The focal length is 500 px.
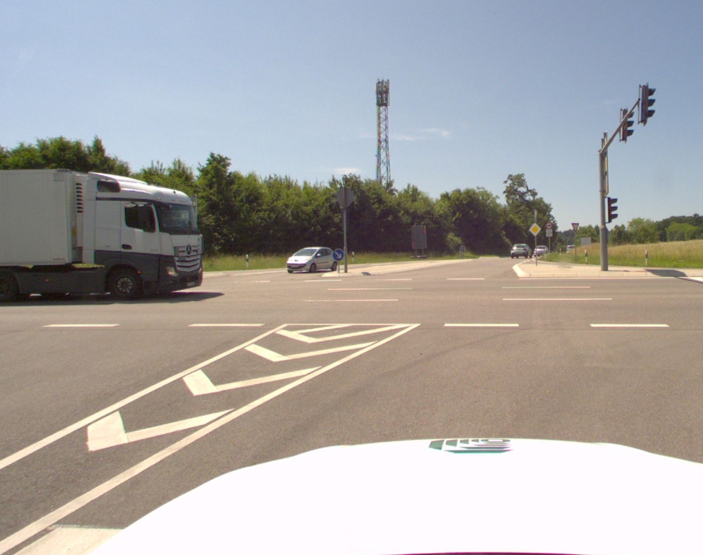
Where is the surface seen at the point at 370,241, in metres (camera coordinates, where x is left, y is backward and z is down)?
(-2.89, -61.96, -4.40)

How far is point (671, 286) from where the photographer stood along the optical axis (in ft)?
49.2

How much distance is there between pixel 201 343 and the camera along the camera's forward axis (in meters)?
9.21

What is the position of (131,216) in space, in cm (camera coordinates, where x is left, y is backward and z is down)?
(636, -1699, -188)

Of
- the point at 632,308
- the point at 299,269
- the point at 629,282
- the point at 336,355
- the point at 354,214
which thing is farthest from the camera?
the point at 354,214

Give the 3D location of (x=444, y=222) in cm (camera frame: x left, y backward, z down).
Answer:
(-1355, -6966, -774)

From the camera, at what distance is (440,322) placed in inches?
402

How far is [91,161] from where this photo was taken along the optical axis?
55703mm

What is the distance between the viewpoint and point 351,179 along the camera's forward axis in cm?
6101

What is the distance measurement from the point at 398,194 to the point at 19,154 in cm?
3969

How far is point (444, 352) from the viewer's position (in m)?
7.41

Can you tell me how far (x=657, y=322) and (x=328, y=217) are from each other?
51399 millimetres

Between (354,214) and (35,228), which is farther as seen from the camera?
(354,214)

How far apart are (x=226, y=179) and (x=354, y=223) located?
14.5 meters

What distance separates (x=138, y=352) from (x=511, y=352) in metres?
5.73

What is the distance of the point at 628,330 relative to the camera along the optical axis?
27.5ft

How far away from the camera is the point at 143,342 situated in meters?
9.61

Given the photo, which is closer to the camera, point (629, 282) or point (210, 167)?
point (629, 282)

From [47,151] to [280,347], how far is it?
55.9 m

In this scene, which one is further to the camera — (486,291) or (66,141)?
(66,141)

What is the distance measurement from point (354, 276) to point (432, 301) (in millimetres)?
11060

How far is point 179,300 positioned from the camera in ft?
55.5

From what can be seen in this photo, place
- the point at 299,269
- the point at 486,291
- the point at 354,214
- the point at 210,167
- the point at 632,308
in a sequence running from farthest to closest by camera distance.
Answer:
the point at 354,214 → the point at 210,167 → the point at 299,269 → the point at 486,291 → the point at 632,308
